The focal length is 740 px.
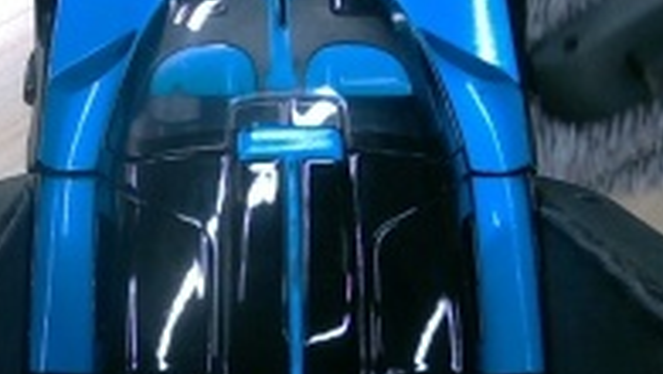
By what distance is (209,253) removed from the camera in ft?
0.264

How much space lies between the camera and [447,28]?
0.090m

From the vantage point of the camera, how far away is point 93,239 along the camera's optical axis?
0.081m

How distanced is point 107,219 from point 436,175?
1.47 inches

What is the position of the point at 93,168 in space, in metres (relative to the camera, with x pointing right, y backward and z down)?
(-0.027, -0.081, -0.002)

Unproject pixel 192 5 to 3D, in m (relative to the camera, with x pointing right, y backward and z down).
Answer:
(-0.017, -0.087, -0.022)

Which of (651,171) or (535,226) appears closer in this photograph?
(535,226)

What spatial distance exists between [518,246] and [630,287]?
0.015 m

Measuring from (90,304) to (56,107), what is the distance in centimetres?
2.3

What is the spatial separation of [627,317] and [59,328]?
0.057 m

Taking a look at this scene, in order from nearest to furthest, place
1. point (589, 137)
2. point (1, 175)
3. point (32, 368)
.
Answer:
1. point (32, 368)
2. point (589, 137)
3. point (1, 175)

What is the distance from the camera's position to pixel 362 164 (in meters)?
0.083

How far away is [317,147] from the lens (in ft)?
0.268

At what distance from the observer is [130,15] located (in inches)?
3.37

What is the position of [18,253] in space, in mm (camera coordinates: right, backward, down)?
(-34, -76, 7)

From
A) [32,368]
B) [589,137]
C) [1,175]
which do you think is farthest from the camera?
[1,175]

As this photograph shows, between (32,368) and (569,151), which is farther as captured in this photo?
(569,151)

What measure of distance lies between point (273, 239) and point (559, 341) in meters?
0.034

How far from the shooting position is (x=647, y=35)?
0.136 meters

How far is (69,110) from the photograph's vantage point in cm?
8.2

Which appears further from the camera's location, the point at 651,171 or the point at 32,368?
the point at 651,171

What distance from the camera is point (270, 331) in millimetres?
79
